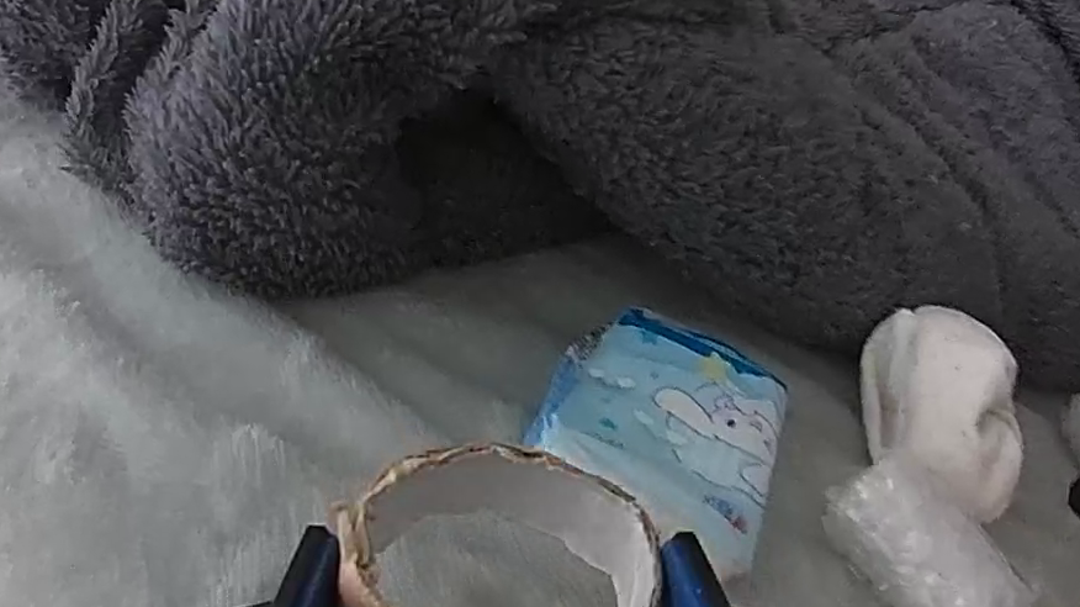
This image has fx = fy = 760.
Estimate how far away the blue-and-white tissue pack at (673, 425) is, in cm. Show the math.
True size ≈ 6.4 cm
Opposite edges: (567, 351), (769, 491)
Size in pixels = √((769 - 567)² + (491 - 351)²) = 246 px
Depth = focal length × true size / size in pixels = 760 × 6.4 / 246 = 19.8 cm
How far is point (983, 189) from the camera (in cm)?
23.5
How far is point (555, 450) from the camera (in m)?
0.163
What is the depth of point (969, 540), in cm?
16.6
